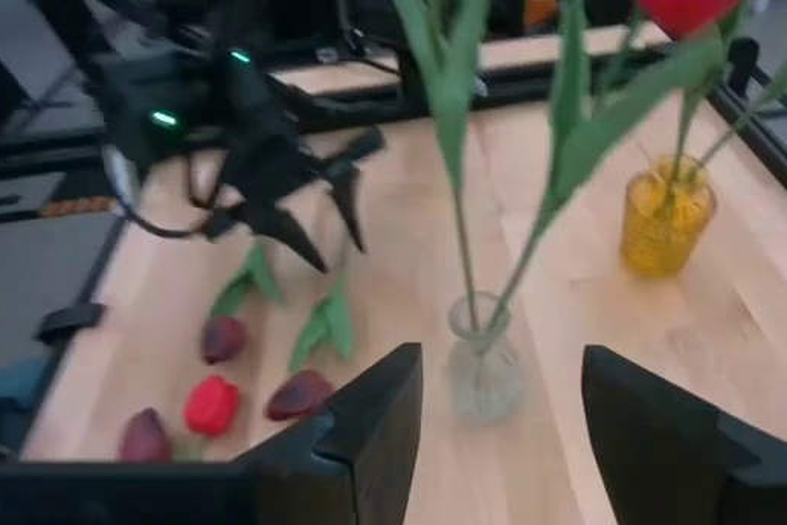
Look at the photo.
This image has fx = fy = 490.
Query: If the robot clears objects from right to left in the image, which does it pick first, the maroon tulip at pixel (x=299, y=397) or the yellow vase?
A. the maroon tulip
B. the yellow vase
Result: B
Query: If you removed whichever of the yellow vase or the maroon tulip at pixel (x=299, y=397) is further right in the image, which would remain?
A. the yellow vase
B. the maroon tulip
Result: B
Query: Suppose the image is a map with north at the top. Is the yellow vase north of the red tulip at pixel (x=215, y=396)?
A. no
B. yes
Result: B
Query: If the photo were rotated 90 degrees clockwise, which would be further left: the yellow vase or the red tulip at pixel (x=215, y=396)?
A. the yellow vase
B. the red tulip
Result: B
